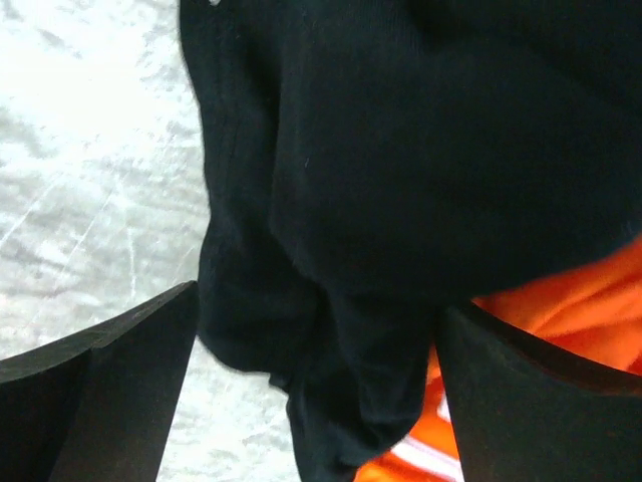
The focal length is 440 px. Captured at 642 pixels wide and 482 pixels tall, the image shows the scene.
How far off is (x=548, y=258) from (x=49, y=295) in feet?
0.657

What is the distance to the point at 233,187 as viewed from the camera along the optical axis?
0.149 metres

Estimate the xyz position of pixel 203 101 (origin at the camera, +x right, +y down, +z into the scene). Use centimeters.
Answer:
(-3.7, -4.4, 13.8)

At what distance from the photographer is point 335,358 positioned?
0.159 m

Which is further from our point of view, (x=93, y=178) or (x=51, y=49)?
(x=93, y=178)

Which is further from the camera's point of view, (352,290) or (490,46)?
(352,290)

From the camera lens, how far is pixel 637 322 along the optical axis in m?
0.145

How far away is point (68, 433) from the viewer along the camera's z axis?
71 millimetres

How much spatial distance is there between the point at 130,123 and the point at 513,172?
0.132 metres

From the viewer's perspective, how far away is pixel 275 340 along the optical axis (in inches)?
6.55

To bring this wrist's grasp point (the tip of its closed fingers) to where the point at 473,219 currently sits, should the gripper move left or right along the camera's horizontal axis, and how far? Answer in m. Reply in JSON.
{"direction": "right", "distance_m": 0.031}

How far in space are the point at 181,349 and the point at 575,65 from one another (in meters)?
0.113

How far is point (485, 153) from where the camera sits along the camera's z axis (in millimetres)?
71

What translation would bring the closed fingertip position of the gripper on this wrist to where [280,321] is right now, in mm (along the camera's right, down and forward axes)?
(-12, 12, 15)

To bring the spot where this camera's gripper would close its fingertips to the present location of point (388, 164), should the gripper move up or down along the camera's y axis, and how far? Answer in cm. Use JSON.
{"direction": "up", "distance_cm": 3.2}

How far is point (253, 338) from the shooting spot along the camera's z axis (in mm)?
166

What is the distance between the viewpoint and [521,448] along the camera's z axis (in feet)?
0.232

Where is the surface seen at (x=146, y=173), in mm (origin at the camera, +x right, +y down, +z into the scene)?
(-65, -25, 163)

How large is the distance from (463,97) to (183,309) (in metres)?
0.095

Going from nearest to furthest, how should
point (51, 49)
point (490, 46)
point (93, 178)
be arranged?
point (490, 46) < point (51, 49) < point (93, 178)

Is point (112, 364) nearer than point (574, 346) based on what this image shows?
Yes

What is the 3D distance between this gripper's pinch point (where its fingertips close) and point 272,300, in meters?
0.019

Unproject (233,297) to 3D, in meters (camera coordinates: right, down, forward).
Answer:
(-0.032, 0.021, 0.161)

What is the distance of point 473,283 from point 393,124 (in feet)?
0.120

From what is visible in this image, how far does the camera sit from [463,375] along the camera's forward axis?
0.101 m

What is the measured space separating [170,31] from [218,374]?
0.510ft

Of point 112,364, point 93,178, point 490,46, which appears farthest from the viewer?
point 93,178
